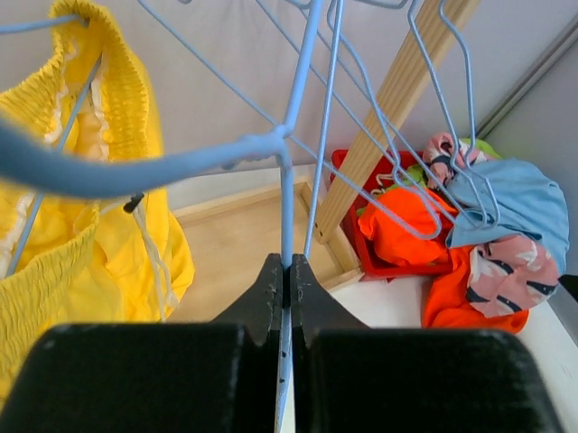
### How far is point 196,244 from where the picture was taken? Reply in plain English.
Point 196,244 sits about 64.7 centimetres away.

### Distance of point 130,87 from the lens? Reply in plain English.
Estimated at 31.7 centimetres.

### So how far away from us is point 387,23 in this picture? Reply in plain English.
Approximately 56.6 centimetres.

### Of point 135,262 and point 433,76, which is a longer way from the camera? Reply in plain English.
My answer is point 135,262.

